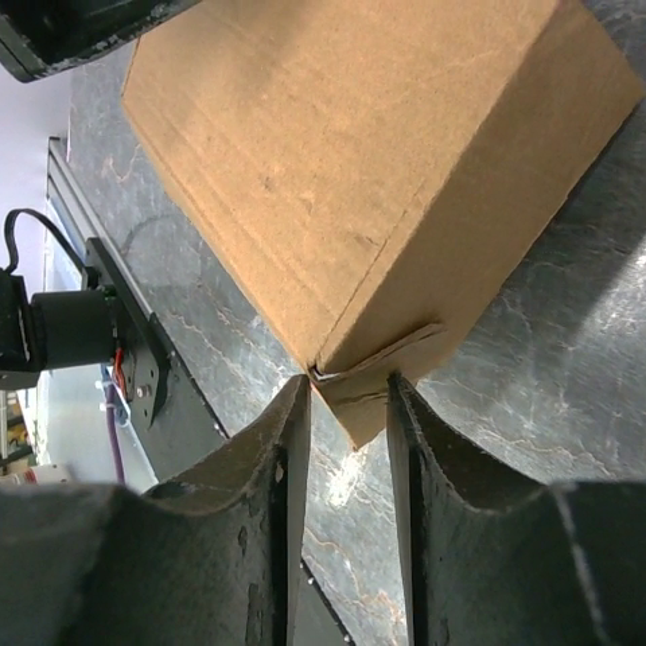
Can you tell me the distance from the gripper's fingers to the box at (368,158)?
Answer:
Approx. 6.4 centimetres
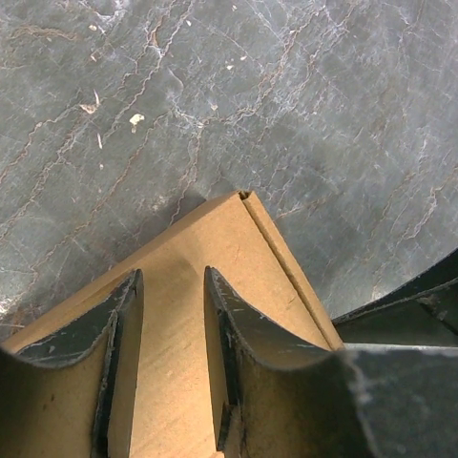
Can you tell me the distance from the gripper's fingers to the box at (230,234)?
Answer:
Approx. 3.4 centimetres
